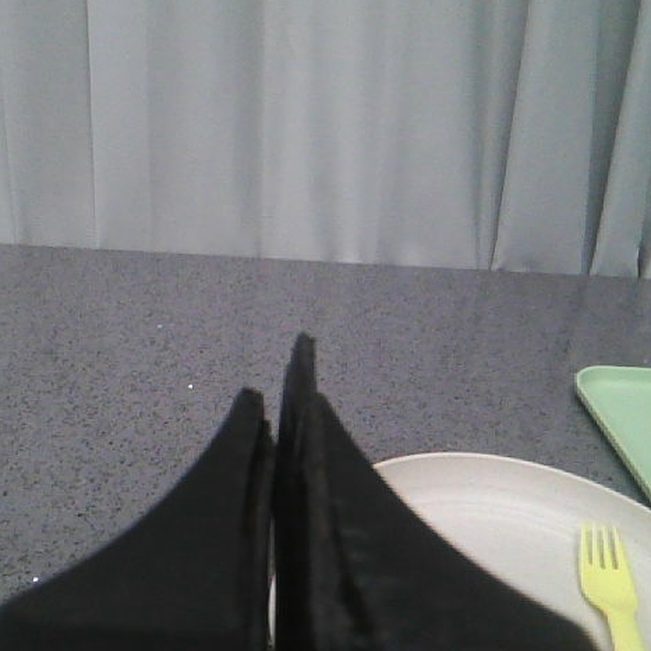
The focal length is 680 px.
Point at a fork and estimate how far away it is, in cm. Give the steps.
Location: (604, 570)
Opposite edges: (584, 595), (633, 582)
Span in pixels = √((633 - 584)² + (595 - 582)²) = 51 px
True span ≈ 2.6 cm
Depth = focal length · true span / span in pixels = 680 · 2.6 / 51 = 34.7 cm
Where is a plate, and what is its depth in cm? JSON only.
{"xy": [512, 512], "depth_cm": 38.3}
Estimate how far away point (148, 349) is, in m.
0.555
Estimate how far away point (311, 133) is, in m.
0.711
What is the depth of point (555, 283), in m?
0.739
